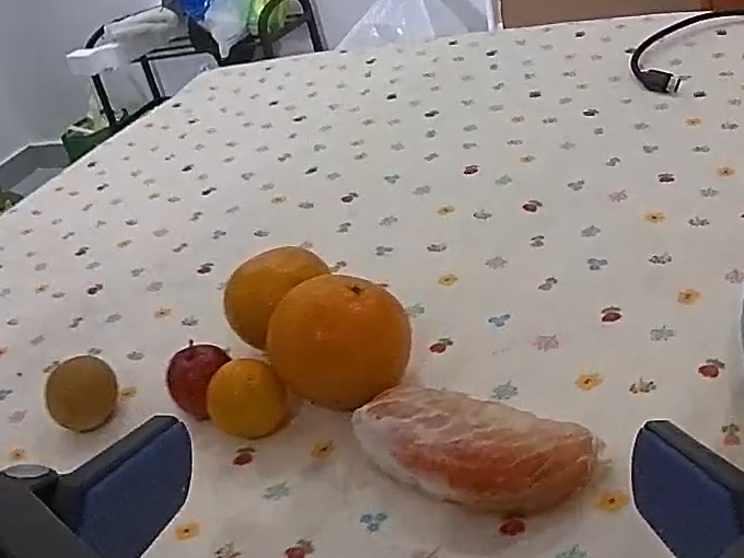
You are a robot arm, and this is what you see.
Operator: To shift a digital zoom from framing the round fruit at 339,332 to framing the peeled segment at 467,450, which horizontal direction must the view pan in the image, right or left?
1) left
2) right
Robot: 2) right
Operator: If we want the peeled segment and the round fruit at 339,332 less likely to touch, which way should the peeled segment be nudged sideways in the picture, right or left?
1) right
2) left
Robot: 1) right
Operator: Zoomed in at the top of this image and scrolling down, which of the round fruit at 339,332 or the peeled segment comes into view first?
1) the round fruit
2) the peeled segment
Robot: 1) the round fruit
